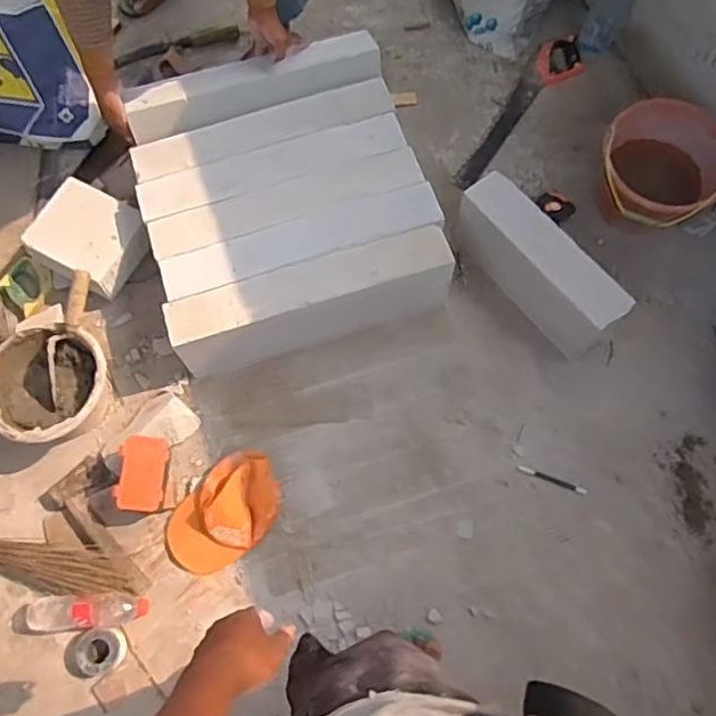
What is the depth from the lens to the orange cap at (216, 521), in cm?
132.9
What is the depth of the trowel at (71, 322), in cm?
132.8
